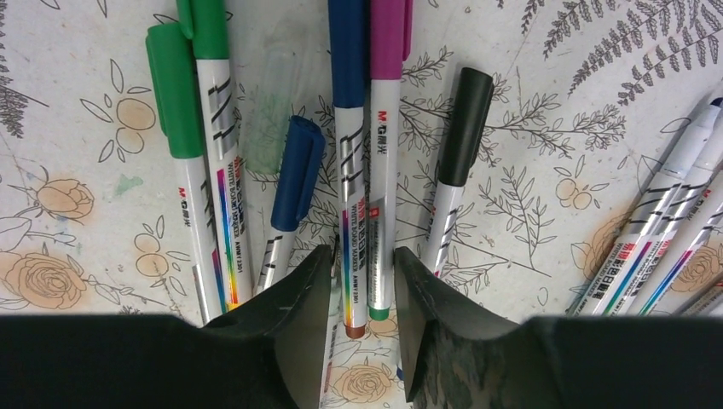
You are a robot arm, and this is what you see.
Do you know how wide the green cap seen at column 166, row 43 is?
1.3 centimetres.
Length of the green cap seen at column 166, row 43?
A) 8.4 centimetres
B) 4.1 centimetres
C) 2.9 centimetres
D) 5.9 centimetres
B) 4.1 centimetres
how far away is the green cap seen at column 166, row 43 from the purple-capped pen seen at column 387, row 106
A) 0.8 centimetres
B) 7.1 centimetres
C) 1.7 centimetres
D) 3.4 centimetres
B) 7.1 centimetres
